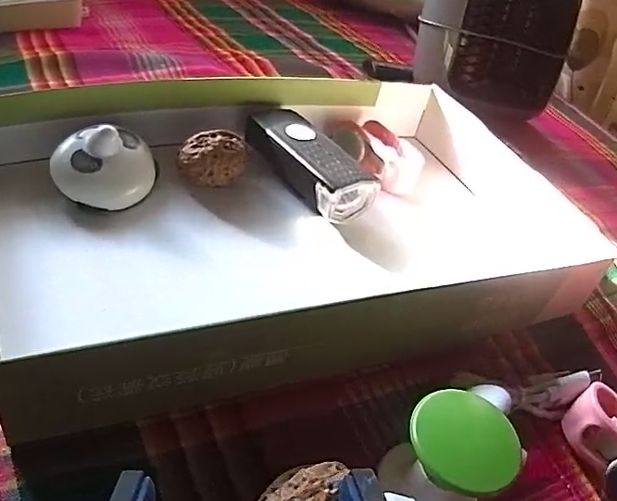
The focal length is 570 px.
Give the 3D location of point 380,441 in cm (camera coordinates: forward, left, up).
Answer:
(16.6, -2.3, -5.7)

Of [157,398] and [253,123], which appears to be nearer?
[157,398]

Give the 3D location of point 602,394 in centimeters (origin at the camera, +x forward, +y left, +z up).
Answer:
(17.8, -10.5, -4.6)

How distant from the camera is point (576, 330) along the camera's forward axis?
236 millimetres

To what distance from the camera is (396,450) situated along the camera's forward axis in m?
0.160

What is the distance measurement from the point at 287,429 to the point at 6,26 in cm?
35.5

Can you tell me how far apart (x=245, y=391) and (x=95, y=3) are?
16.06 inches

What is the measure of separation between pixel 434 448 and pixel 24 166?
20.0cm

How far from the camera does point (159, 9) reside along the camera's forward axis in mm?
441

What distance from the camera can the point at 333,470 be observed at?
0.422 ft

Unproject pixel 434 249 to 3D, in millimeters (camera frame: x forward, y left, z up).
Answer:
(249, -56, 1)

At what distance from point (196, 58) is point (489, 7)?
194mm

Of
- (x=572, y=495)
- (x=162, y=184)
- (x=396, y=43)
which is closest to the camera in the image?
(x=572, y=495)

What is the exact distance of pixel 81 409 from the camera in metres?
0.134

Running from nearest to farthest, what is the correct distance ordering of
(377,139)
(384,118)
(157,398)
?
(157,398) → (377,139) → (384,118)

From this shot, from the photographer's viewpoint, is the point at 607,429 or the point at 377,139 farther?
the point at 377,139

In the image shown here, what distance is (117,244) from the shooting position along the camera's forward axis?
0.663ft

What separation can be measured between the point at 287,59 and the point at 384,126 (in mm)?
109

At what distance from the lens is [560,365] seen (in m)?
0.215

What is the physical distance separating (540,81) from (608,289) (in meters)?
0.181

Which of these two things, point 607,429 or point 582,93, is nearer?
point 607,429

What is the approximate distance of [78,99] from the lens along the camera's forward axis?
22.5 cm

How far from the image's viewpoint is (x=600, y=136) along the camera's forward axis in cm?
47.4
